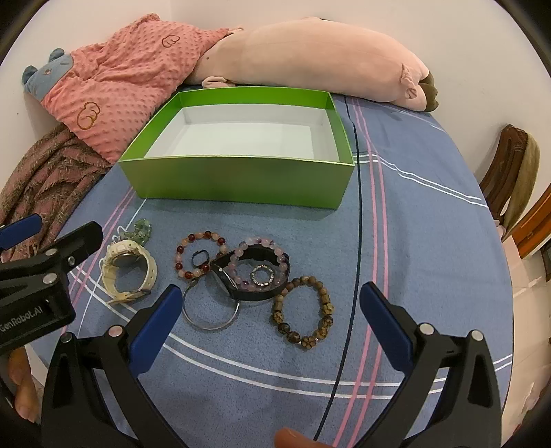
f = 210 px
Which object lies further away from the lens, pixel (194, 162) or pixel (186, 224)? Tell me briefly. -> Pixel (186, 224) is the more distant one.
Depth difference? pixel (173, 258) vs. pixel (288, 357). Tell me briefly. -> It's 0.051 meters farther away.
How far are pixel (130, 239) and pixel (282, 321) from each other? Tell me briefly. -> About 0.200 meters.
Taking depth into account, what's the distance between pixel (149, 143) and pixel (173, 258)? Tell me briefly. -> Around 0.180 meters.
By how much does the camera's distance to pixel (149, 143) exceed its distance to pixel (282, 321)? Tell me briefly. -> Pixel (149, 143) is 0.079 meters farther back.
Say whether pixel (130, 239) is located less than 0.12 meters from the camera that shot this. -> No.
